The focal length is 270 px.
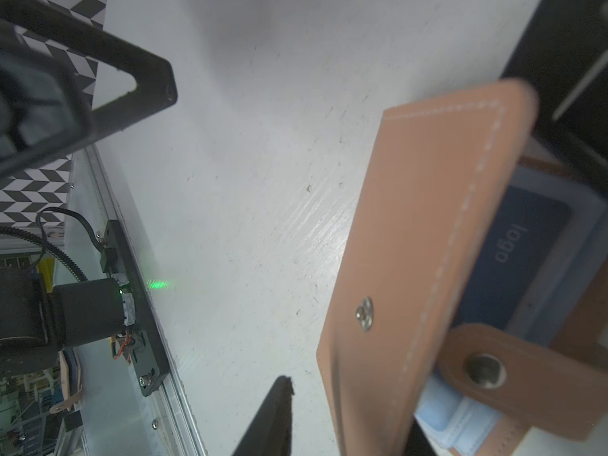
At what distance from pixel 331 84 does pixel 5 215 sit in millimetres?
744

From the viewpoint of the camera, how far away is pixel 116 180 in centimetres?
34.5

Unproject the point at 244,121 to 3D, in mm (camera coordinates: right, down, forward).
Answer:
(-37, -62, 171)

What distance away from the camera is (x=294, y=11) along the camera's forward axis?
0.143 meters

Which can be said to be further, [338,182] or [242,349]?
[242,349]

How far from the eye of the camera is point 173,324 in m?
0.257

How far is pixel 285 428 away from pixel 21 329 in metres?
0.298

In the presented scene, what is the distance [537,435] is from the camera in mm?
88

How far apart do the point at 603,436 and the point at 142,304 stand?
13.71 inches

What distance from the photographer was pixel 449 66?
0.328ft

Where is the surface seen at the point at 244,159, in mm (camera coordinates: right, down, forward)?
(-38, -40, 174)

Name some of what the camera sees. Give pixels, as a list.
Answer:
- blue card (511, 253)

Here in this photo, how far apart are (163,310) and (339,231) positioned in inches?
8.74

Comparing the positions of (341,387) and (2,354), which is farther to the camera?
(2,354)

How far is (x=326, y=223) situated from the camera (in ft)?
0.447

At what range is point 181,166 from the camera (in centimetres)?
22.9

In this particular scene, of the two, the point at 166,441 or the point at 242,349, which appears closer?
the point at 242,349

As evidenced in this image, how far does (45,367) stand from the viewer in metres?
0.259
